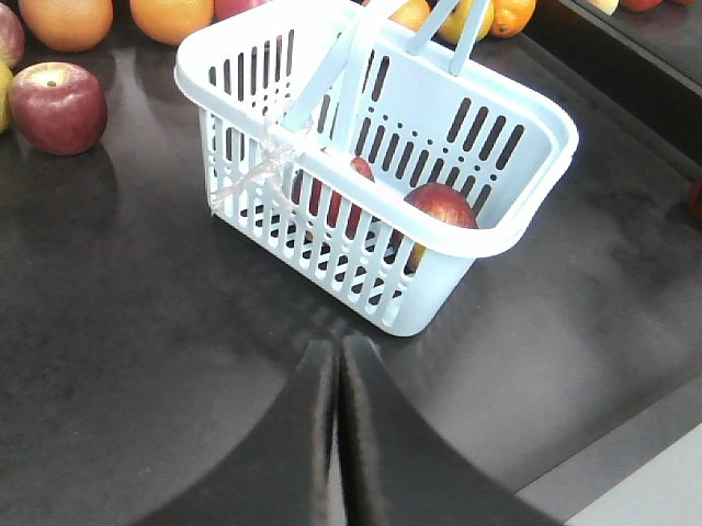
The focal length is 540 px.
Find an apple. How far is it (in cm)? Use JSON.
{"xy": [57, 98], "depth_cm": 47.5}
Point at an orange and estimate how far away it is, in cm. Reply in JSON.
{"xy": [64, 24], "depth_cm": 58.0}
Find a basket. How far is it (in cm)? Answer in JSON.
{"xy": [430, 136], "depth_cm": 49.7}
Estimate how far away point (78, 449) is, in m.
0.35
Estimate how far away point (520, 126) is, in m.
0.48
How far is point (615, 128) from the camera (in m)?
0.71
